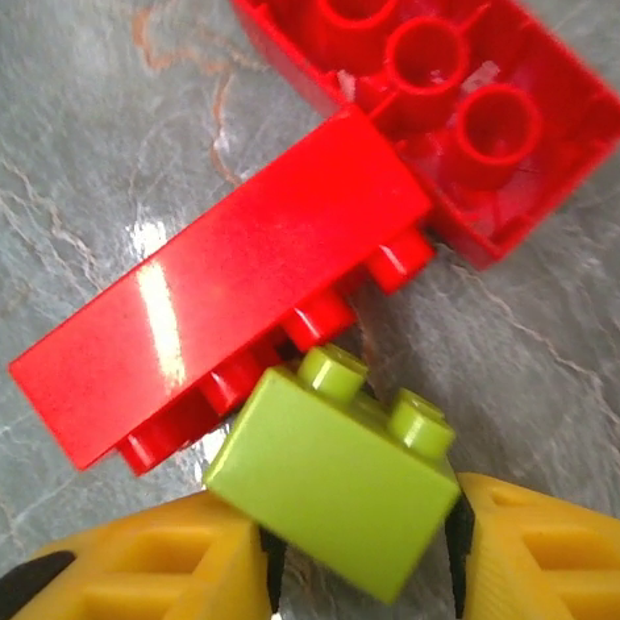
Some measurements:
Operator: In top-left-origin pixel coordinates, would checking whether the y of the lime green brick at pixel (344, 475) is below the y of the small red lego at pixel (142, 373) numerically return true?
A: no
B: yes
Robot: A
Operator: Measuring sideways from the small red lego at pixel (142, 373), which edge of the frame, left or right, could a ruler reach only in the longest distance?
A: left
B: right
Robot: B
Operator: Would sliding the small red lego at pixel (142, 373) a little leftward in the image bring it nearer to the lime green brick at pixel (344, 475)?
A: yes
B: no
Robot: B
